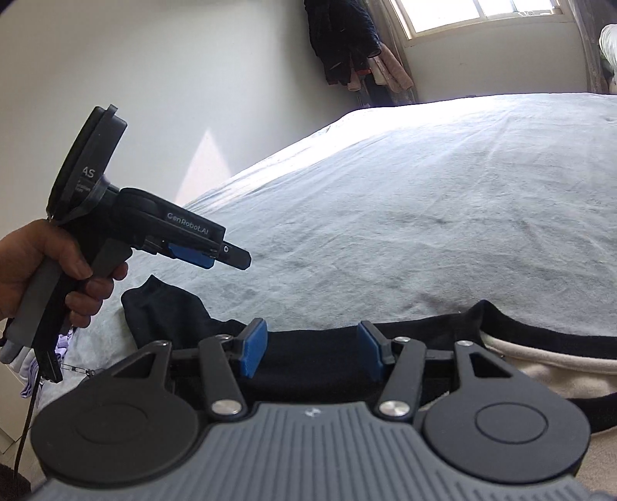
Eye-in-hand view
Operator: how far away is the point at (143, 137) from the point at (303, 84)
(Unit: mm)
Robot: approx. 1297mm
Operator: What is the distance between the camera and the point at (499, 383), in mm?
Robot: approx. 56mm
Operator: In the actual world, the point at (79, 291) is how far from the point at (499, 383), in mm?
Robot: approx. 248mm
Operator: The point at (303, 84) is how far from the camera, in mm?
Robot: approx. 1989mm
